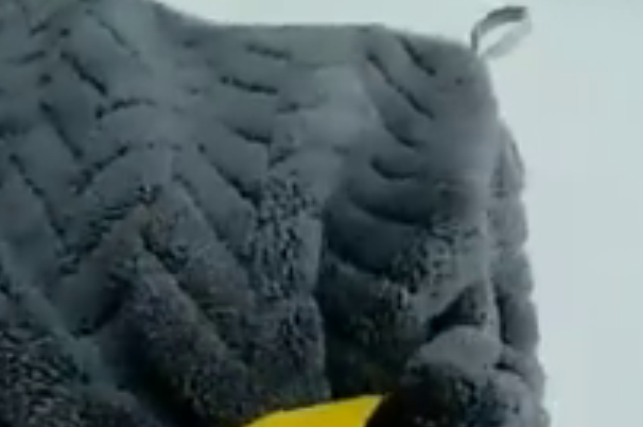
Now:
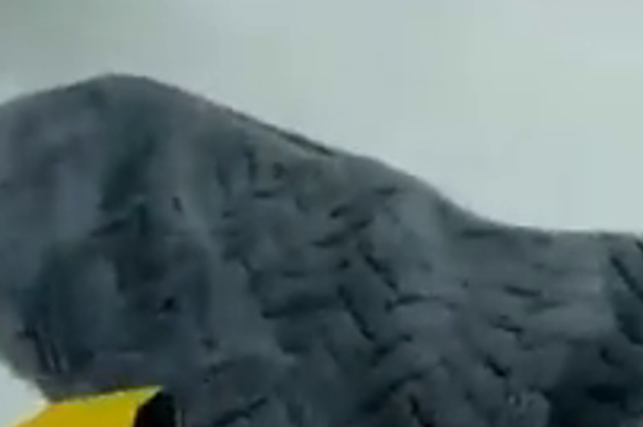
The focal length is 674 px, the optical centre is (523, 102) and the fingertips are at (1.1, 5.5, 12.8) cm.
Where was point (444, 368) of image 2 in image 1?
[178, 187]
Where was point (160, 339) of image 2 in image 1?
out of view
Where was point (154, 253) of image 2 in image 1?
out of view
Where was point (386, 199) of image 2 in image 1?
[92, 4]
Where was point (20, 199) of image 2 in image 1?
out of view
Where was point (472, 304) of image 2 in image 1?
[204, 109]
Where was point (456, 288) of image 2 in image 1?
[183, 94]
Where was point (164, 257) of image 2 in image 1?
out of view
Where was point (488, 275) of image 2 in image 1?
[220, 75]
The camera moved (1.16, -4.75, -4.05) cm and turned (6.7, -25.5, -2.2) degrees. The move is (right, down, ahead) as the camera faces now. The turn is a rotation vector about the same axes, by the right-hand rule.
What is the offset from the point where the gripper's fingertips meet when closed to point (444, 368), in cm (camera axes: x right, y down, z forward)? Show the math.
Same point in image 1: (178, 187)
Lens distortion: too large to triangulate
Depth by eye ≈ 19.0 cm
Right of the camera ≈ -2.4 cm
Down from the camera ≈ 8.0 cm
From the fingertips = (right, down, depth) − fingertips = (-2.4, 8.0, 19.0) − (1.1, 5.5, 12.8) = (-3.5, 2.5, 6.2) cm
Would closing now pinch that exact spot? no
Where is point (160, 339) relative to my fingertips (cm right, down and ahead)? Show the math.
Same point in image 1: out of view, so can't triangulate
Depth by eye ≈ 18.2 cm
Right of the camera ≈ -11.5 cm
Down from the camera ≈ 7.5 cm
From the fingertips = (right, down, depth) − fingertips = (-11.5, 7.5, 18.2) − (1.1, 5.5, 12.8) = (-12.6, 2.0, 5.4) cm
Would closing now pinch that exact spot? no
